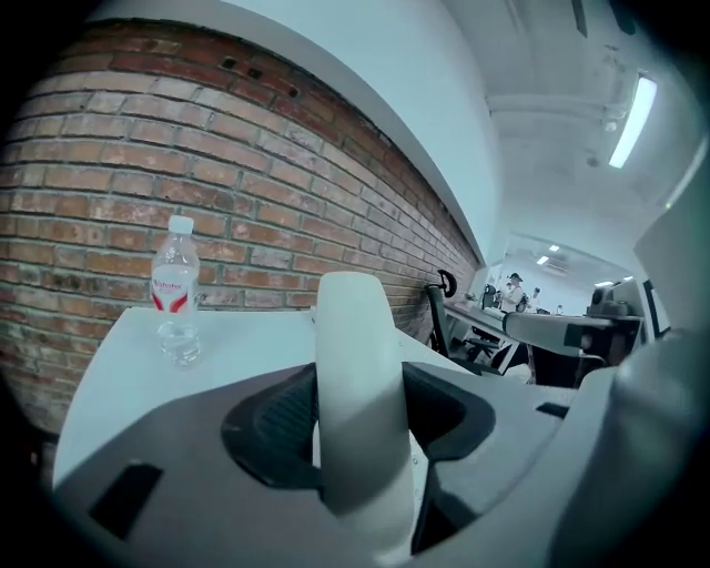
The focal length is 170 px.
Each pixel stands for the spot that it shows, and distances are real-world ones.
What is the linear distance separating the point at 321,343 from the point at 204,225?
1.375ft

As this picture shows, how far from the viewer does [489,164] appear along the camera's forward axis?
43.89 inches

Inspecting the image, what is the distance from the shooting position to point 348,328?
90 mm

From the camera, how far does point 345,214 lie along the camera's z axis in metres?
0.535

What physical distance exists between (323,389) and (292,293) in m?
0.467

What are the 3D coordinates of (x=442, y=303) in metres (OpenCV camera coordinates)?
(0.551, 0.129, 1.011)

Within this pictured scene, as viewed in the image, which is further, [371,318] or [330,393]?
[371,318]

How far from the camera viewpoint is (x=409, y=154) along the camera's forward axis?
54.9cm

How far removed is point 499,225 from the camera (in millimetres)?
2182

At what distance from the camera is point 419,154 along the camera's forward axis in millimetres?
526

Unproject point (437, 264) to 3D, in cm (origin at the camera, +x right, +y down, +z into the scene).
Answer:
(60.2, -14.1, 117.3)

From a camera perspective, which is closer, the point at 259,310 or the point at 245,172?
the point at 245,172

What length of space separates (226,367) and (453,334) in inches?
122.92

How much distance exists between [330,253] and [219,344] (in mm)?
401

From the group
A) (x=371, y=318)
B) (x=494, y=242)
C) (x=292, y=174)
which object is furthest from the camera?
(x=494, y=242)

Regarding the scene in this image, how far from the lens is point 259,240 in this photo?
0.389 metres

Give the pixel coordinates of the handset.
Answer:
(355,378)

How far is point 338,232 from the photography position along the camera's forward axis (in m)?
0.543
